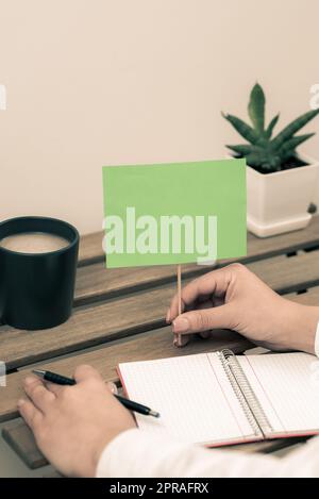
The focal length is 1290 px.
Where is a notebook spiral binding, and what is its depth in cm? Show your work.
Pixel: (245, 394)
Opposite edges: (223, 350), (265, 434)
Apparent span = √((265 - 223)² + (434 - 350)²) = 94 px
Real span ≈ 9.4 cm
Depth = focal length × real span / apparent span = 1290 × 9.4 / 94 = 129.0 cm
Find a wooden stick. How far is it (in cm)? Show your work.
Pixel: (180, 304)
Opposite edges: (178, 346), (179, 264)
Apparent span = √((179 - 178)² + (346 - 264)²) = 82 px
Real span ≈ 8.7 cm
Depth = focal length × real span / apparent span = 1290 × 8.7 / 82 = 136.9 cm
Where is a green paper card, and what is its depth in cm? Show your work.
Pixel: (174, 213)
Opposite edges: (104, 220), (245, 204)
Apparent span = √((245 - 104)² + (220 - 204)²) = 142 px
Real span ≈ 14.6 cm
Depth = focal length × real span / apparent span = 1290 × 14.6 / 142 = 132.6 cm
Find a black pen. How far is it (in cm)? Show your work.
Pixel: (72, 382)
Opposite edges: (33, 370), (158, 415)
Apparent span = √((158 - 33)² + (415 - 370)²) = 133 px
Real span ≈ 13.1 cm
Depth = focal length × real span / apparent span = 1290 × 13.1 / 133 = 127.1 cm
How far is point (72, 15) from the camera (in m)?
1.507
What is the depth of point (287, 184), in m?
1.600
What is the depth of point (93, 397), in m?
1.217
